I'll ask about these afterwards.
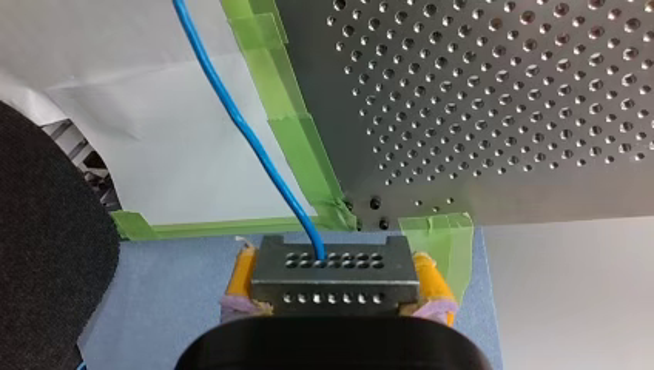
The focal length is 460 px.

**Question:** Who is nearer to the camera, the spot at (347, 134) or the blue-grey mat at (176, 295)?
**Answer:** the spot at (347, 134)

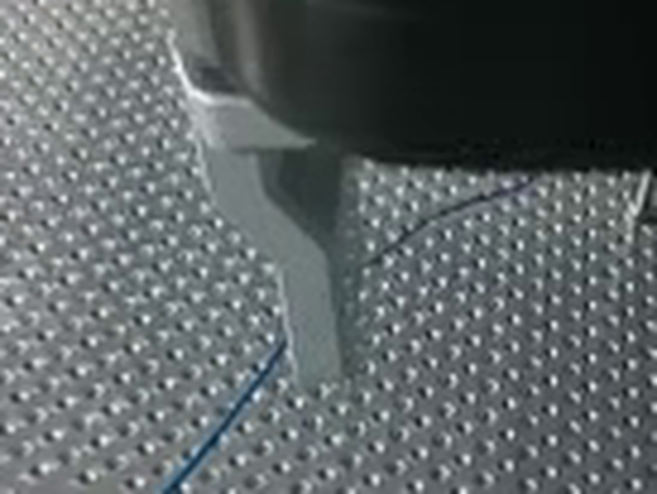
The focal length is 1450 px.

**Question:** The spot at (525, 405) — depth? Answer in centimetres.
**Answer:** 68.9 centimetres

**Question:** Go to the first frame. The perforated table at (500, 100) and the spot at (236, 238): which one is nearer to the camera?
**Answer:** the perforated table at (500, 100)

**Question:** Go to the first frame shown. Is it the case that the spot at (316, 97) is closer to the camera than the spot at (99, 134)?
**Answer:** yep

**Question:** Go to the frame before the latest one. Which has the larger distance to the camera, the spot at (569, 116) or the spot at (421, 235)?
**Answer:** the spot at (421, 235)

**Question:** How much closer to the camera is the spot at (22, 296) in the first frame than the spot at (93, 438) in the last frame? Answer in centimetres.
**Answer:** 16.4 centimetres

